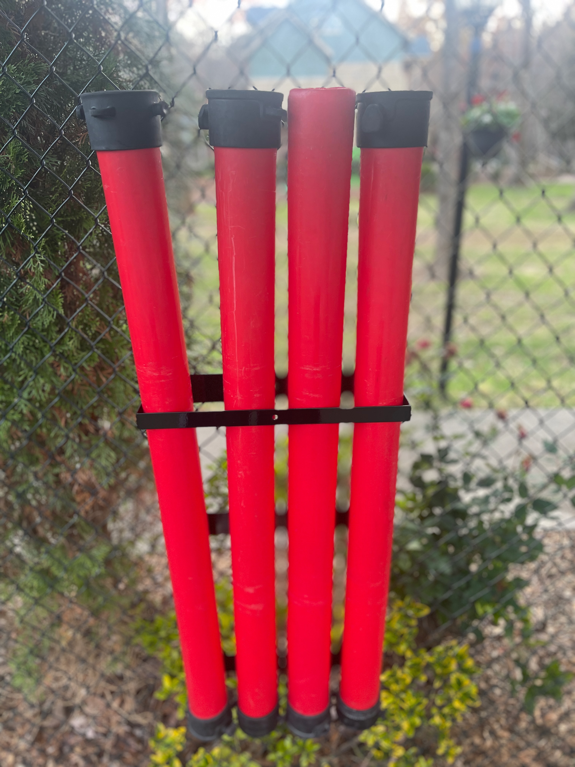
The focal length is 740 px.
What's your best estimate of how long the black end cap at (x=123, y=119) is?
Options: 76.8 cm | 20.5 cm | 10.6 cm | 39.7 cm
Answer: 10.6 cm
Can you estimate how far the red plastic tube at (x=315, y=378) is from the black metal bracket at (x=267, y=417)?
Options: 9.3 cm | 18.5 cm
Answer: 9.3 cm
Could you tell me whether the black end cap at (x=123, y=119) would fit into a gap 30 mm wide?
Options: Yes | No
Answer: No
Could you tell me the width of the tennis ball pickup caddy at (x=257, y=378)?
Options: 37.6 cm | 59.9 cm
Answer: 37.6 cm
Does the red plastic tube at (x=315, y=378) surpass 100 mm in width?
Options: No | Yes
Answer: No
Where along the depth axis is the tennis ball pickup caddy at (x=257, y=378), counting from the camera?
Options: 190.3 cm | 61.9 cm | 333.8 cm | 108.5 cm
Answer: 108.5 cm
